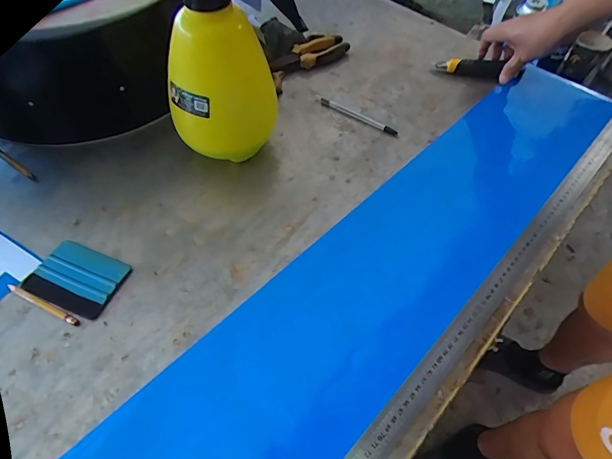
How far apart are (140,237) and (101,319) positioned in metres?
0.107

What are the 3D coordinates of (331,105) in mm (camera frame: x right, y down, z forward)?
(40, -199, 652)

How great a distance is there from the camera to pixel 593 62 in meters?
0.972

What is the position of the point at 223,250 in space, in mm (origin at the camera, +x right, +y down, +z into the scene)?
(-100, 26, 492)

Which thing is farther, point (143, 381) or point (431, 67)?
point (431, 67)

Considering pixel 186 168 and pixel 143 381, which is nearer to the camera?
pixel 143 381

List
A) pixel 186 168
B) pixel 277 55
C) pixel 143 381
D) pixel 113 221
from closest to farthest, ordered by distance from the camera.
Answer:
pixel 143 381 → pixel 113 221 → pixel 186 168 → pixel 277 55

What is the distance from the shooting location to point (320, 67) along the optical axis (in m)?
0.717

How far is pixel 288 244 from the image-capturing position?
1.637ft

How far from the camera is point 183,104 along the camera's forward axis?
0.482 m

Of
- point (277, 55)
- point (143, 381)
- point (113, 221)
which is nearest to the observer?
point (143, 381)

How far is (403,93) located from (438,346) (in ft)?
1.419

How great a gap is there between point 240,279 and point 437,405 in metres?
0.245

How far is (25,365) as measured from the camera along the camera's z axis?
405 millimetres

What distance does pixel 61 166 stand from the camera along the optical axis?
0.554 metres

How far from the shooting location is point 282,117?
2.056ft

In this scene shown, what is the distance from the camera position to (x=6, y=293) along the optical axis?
0.456 metres

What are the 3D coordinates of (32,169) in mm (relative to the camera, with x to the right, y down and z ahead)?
(-371, -81, 550)

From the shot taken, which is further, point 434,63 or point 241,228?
point 434,63

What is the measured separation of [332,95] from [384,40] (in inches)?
7.80

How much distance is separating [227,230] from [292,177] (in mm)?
118

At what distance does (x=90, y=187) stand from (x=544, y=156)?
81.8cm

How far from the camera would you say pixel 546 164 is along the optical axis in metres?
0.817
